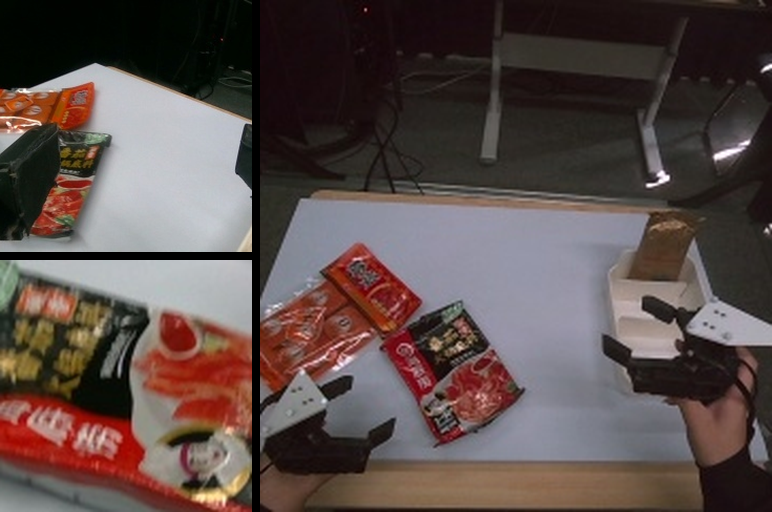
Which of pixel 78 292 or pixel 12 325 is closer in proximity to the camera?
pixel 12 325

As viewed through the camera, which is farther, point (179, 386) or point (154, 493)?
point (179, 386)

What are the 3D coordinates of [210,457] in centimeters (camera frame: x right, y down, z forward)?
(3.2, 2.7, 18.4)

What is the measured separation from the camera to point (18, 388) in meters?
0.23

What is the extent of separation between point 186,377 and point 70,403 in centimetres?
5.5

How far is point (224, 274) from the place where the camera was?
1.312ft

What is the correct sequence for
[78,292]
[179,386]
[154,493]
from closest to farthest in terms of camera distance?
[154,493] → [179,386] → [78,292]

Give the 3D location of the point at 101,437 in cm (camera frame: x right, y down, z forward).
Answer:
(-1.0, 2.1, 19.7)

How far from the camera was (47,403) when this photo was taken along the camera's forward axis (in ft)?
0.68

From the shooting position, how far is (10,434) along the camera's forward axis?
18.4 cm

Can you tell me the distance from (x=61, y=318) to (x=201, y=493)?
137 millimetres

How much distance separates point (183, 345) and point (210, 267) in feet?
0.57

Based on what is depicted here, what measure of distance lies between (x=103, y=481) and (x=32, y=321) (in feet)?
0.40

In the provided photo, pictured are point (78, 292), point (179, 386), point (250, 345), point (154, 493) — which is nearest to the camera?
point (154, 493)

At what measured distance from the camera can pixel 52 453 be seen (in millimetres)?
181

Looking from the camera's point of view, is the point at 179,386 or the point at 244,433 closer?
the point at 244,433

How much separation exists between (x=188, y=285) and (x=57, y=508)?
9.04 inches

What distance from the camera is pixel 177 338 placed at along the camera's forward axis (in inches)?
10.20

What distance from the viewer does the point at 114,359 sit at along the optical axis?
24.7cm

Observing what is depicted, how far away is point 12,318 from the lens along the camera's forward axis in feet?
0.86

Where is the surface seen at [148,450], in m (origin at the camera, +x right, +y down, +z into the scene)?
(0.009, 0.026, 0.192)

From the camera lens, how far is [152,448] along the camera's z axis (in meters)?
0.19

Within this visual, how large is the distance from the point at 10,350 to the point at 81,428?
0.240ft
